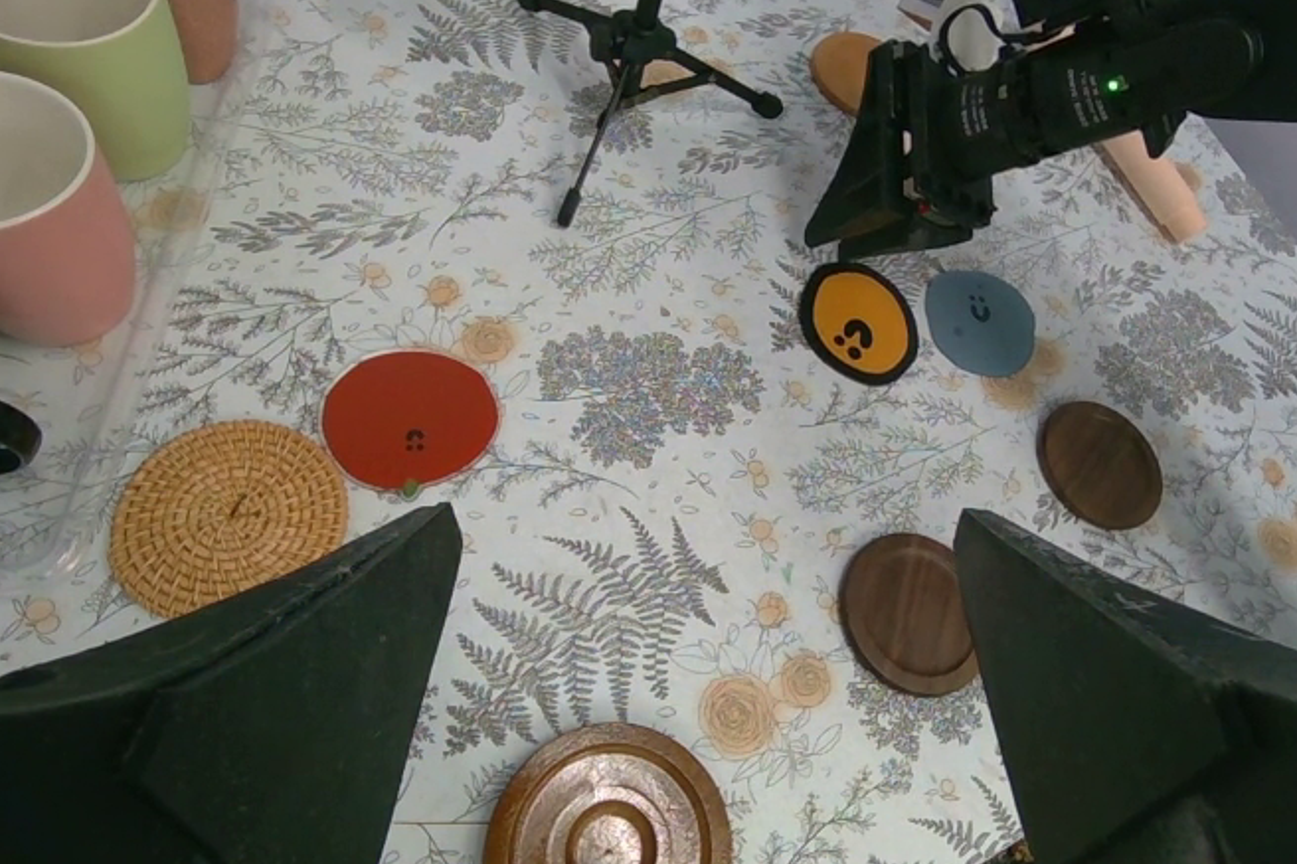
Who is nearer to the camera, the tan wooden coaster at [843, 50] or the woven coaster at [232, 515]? The woven coaster, by the look of it.
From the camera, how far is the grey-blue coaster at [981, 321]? Somewhere near 58.0 cm.
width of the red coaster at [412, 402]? roughly 8.4 cm
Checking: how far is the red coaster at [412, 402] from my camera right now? I'd estimate 44.1 cm.
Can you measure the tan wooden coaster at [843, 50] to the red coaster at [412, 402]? Roughly 44.2 cm in a straight line.
